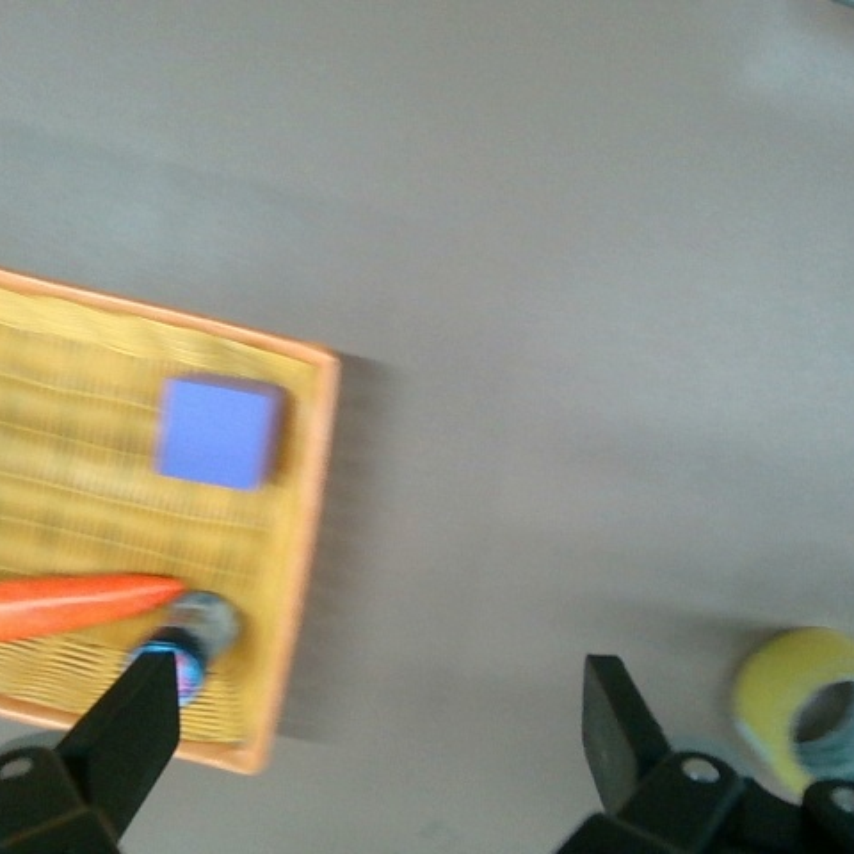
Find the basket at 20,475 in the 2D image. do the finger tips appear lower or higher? lower
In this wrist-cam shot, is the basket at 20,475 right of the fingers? no
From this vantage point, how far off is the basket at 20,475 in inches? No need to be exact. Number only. 19
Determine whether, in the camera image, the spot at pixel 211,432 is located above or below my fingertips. above
